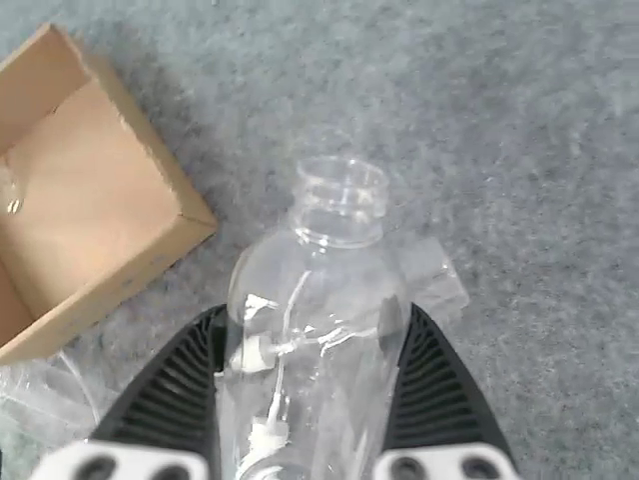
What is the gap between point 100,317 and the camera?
0.300 metres

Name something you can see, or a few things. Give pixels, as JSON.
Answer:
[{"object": "clear bottle", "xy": [311, 301]}]

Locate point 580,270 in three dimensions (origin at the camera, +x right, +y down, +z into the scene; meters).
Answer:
(0.142, 0.017, 0.255)

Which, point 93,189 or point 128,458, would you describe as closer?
point 128,458

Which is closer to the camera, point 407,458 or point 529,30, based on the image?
point 407,458

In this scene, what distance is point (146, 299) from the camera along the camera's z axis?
1.020 feet

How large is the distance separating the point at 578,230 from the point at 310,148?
16.7 cm

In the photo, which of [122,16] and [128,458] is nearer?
[128,458]

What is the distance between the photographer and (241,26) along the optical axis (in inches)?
12.17

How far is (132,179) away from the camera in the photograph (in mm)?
316

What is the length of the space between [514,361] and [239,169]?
8.21 inches

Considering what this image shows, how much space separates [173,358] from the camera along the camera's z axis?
0.103 metres

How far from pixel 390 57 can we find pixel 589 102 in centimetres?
12.0

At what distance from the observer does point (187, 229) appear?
259 millimetres

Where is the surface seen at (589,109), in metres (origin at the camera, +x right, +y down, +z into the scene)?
(0.150, -0.075, 0.260)

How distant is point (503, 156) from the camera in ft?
0.879

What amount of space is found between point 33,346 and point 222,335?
0.698 ft

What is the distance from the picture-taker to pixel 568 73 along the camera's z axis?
26.4 cm
